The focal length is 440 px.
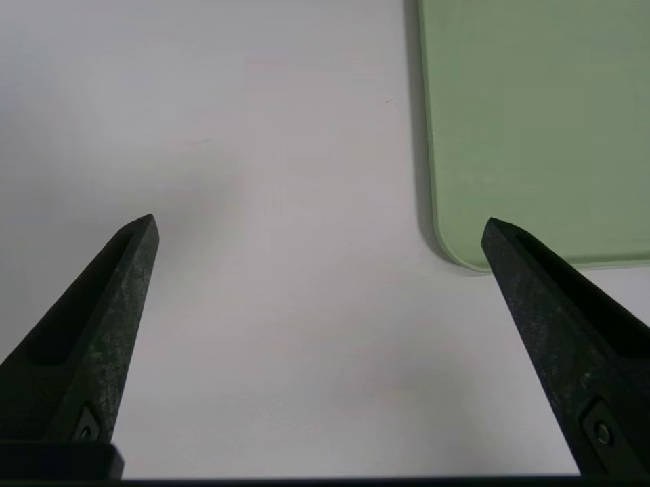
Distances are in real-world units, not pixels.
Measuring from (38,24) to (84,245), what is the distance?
147 millimetres

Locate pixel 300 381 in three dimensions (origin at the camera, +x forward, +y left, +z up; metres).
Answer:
(0.275, 0.016, -0.088)

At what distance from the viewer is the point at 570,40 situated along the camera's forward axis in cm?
32.5

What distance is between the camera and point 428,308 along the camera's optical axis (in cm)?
29.3

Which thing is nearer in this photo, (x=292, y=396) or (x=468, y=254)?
(x=292, y=396)

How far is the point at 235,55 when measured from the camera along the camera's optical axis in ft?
0.934

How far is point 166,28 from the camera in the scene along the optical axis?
0.278 m

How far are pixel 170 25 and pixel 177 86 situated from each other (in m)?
0.042

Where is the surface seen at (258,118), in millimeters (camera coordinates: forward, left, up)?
(284, 44, 82)

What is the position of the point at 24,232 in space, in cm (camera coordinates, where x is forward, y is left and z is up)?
(25.2, 18.6, 0.7)

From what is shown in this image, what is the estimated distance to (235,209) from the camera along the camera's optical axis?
0.907 ft

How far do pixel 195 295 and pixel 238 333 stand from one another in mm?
36

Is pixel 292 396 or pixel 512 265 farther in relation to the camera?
pixel 292 396

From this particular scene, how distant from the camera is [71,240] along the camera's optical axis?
0.257m

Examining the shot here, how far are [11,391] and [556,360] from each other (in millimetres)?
103

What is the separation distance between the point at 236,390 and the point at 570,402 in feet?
0.700

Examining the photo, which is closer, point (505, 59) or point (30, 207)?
point (30, 207)

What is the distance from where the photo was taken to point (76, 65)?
266 millimetres

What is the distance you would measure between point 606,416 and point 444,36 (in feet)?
0.945

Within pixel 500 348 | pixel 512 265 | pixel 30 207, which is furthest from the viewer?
pixel 500 348

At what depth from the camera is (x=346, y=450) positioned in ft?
0.907

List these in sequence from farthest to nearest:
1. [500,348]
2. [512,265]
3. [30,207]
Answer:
1. [500,348]
2. [30,207]
3. [512,265]

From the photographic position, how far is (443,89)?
30.5 centimetres
